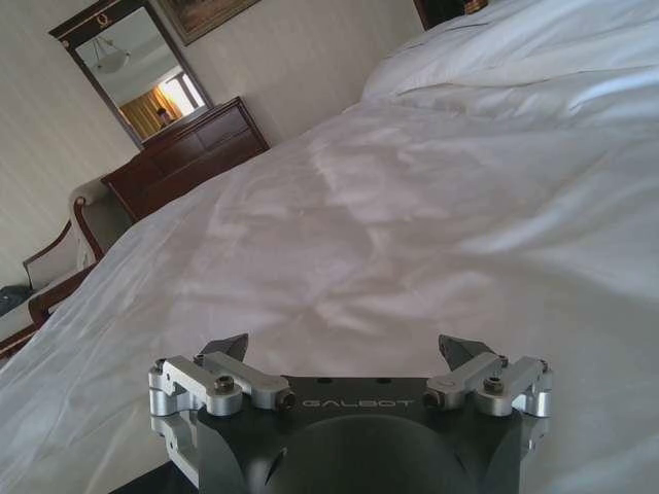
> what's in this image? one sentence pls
A tilted wrist-camera view over a bed with rumpled white bedding, with an open robot gripper in the foreground and a dark wood cabinet, mirror and armchair in the background.
> Could you check if the spot at x=88, y=384 is closer to the camera than 100 centimeters? True or false?
true
> Depth comparison between the spot at x=136, y=27 and the spot at x=383, y=108: which is farther?
the spot at x=136, y=27
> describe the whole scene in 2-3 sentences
The camera is tilted and looks across a bed covered in wrinkled white bedding, with a black and silver gripper at the bottom of the frame. On the left, against a pale wall, there's a dark wood cabinet with a framed mirror above it and a light upholstered armchair with wooden arms. The mirror reflects a ceiling light and a bright window with yellow-orange curtains.
> What distance is the spot at x=634, y=257 from the camera at?
23.4 centimeters
> Find the distance between the duvet at pixel x=412, y=227 and the camera.
42.2 centimeters
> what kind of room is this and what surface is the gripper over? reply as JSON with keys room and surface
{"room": "bedroom, possibly a hotel room", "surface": "bed with white bedding"}
